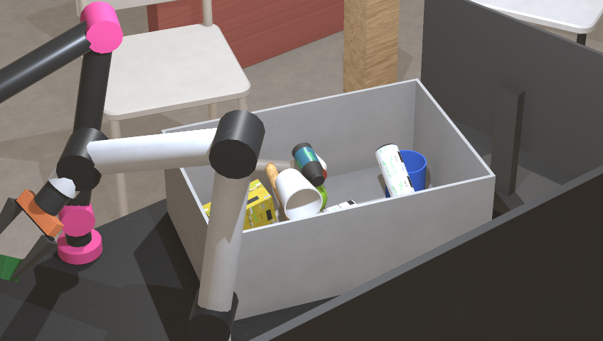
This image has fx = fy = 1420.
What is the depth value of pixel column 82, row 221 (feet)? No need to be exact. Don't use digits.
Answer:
Ten feet
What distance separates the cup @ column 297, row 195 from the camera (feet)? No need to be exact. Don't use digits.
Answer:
Ten feet
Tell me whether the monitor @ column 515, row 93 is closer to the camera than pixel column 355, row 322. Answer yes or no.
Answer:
No
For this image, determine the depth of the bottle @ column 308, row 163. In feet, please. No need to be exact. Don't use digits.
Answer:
Ten feet
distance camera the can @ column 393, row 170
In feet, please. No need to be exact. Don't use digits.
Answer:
Ten feet
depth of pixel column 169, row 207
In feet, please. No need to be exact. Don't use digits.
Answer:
Ten feet
